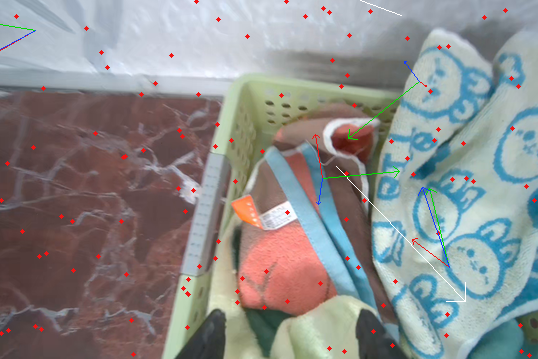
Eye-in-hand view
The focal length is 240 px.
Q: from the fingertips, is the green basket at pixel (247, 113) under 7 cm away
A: no
